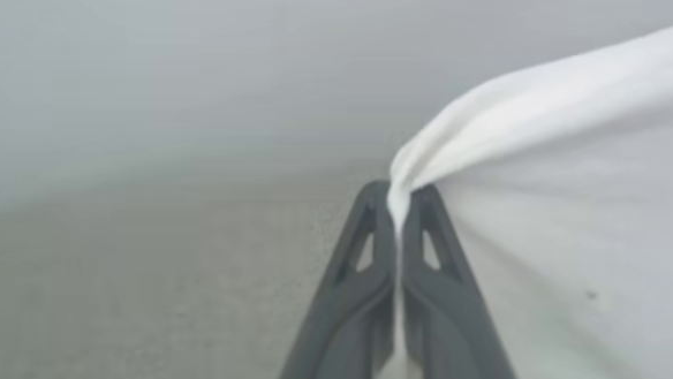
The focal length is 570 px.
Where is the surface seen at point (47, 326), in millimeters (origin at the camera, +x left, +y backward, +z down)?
(155, -329, 74)

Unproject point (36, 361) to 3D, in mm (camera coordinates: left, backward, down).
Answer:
(153, -315, 88)

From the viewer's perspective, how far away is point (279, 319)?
1.027ft

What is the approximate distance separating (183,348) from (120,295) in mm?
57

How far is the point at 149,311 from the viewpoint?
328mm

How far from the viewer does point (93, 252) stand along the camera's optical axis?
366mm

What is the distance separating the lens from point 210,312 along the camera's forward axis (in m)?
0.322

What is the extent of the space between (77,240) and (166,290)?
3.14 inches

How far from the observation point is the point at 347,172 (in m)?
0.397

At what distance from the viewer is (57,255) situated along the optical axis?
0.369 m

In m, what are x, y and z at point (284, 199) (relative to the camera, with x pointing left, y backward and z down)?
(0.034, -0.383, 0.006)

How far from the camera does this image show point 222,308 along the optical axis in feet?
1.061

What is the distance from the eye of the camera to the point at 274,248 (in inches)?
13.78

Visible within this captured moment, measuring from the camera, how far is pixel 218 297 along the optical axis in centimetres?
33.0
